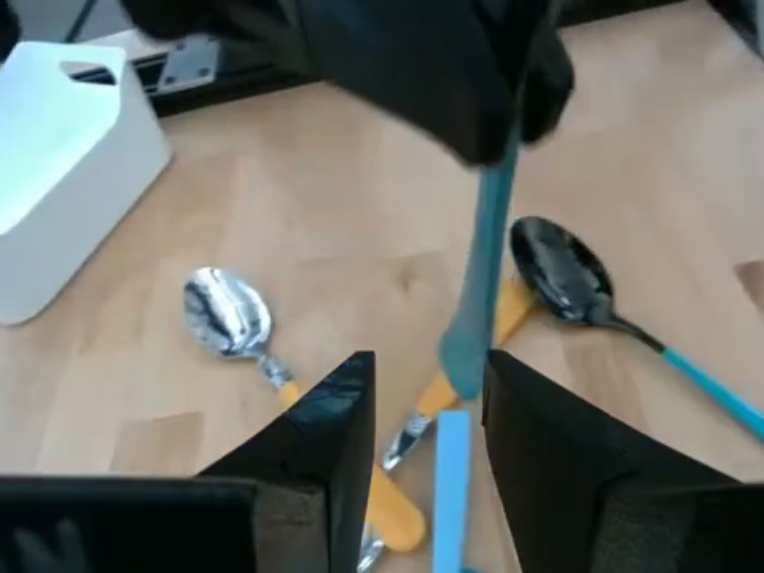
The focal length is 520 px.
Direction to move the gripper sideways, toward the black-headed blue-handled spoon at (567, 269): right.
Moving the black-headed blue-handled spoon at (567, 269) over to the silver spoon at (223, 306) requires a horizontal shift in the frame to the left.
